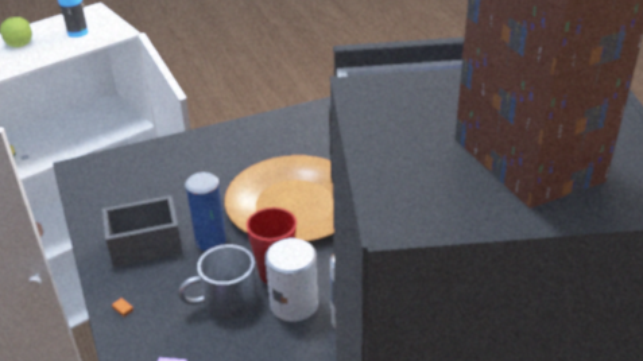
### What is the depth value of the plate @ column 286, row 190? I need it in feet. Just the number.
4.8

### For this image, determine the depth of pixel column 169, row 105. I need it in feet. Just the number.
6.0

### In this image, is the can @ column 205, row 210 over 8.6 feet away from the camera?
no

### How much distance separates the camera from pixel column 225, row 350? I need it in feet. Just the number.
3.8

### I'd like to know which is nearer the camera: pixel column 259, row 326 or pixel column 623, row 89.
pixel column 623, row 89

